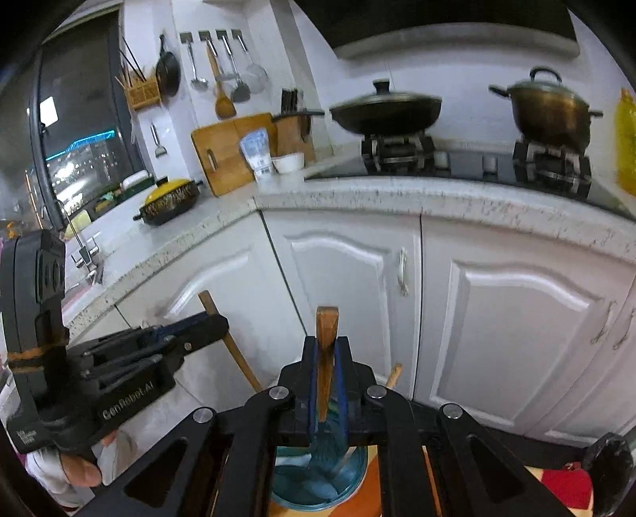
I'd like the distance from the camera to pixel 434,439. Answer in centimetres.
Maybe 6.2 centimetres.
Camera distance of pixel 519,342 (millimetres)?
364 millimetres or so.
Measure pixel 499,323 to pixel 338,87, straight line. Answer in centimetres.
102.8 centimetres
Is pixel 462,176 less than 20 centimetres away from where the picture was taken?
no
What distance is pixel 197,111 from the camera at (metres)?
Roughly 0.659 metres.
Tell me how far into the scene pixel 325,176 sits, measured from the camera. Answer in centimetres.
53.8 centimetres.
